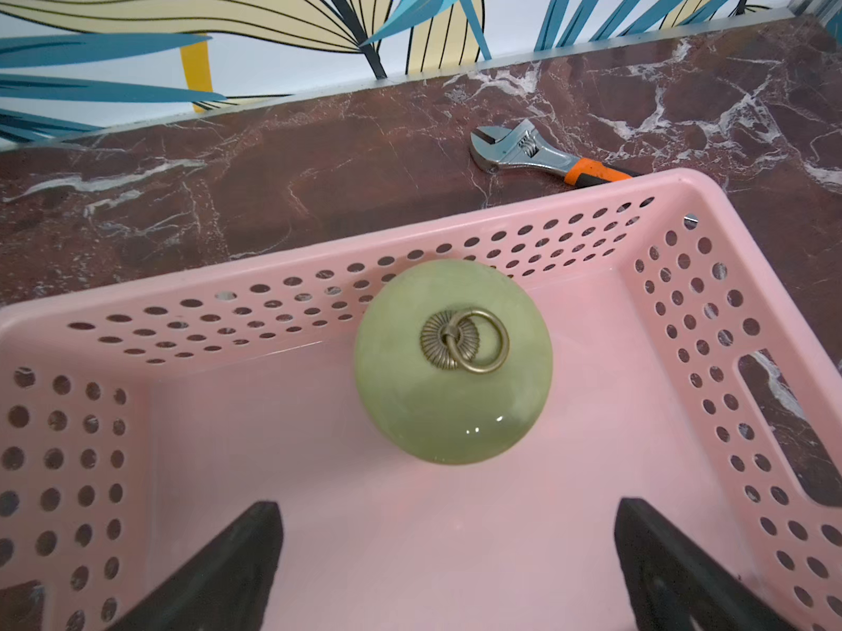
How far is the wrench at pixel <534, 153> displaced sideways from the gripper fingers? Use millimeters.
right 70 millimeters
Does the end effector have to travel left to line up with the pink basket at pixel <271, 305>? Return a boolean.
true
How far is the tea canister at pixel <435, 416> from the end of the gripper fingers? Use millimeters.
35 millimeters
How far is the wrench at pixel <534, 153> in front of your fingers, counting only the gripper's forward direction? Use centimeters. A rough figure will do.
25 centimeters
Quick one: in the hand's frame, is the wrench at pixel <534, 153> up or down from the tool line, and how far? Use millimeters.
up 68 millimeters
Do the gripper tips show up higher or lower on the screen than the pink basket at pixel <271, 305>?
lower
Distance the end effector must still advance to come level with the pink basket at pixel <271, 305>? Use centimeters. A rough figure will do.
10 centimeters
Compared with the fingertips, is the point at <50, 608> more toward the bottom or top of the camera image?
bottom
